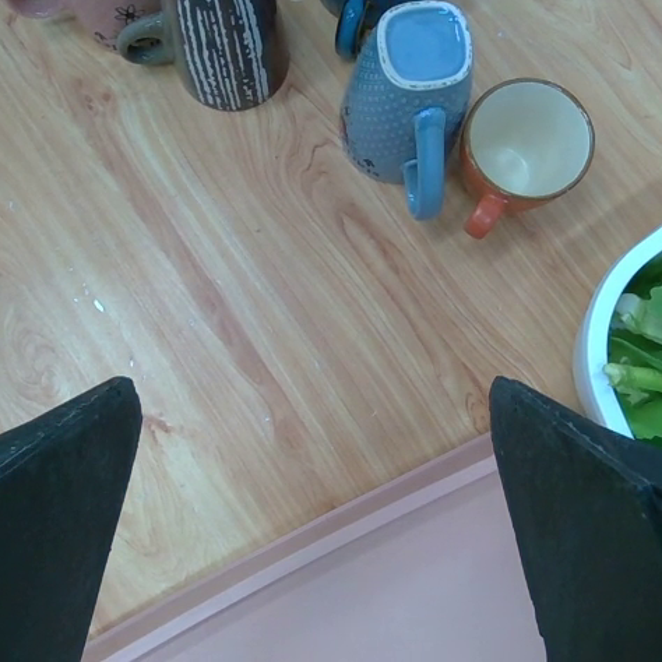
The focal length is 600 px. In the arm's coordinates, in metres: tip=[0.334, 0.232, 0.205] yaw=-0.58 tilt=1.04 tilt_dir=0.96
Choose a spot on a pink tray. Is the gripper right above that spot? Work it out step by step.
Pink tray: at (391, 584)
Where the gripper would land: (296, 409)
Offset right in the picture ~ 0.049 m
Offset up in the picture ~ -0.091 m
Picture right, in the arm's axes = (cos(yaw), sin(yaw)) = (cos(-0.58), sin(-0.58)) = (0.836, -0.548)
Picture up, in the arm's axes = (-sin(yaw), cos(yaw)) = (0.548, 0.836)
Move = offset right * picture right + offset up * picture up = 0.049 * (0.836, -0.548) + (-0.091) * (0.548, 0.836) = (-0.009, -0.103) m
Target = tip + move = (0.334, 0.232) + (-0.009, -0.103) = (0.325, 0.129) m
Length of the move = sqrt((-0.009)**2 + (-0.103)**2) = 0.103 m
Lined up (within 0.02 m)? 0.103 >= 0.02, so no
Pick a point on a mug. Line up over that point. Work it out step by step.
Mug: at (408, 92)
Where the gripper would land: (296, 409)
Offset right in the picture ~ 0.050 m
Offset up in the picture ~ 0.138 m
Picture right, in the arm's axes = (cos(yaw), sin(yaw)) = (cos(-0.58), sin(-0.58)) = (0.836, -0.548)
Picture up, in the arm's axes = (-sin(yaw), cos(yaw)) = (0.548, 0.836)
Move = offset right * picture right + offset up * picture up = 0.050 * (0.836, -0.548) + 0.138 * (0.548, 0.836) = (0.117, 0.088) m
Target = tip + move = (0.334, 0.232) + (0.117, 0.088) = (0.451, 0.320) m
Length of the move = sqrt(0.117**2 + 0.088**2) = 0.146 m
Already lined up (within 0.02 m)? 0.146 >= 0.02, so no
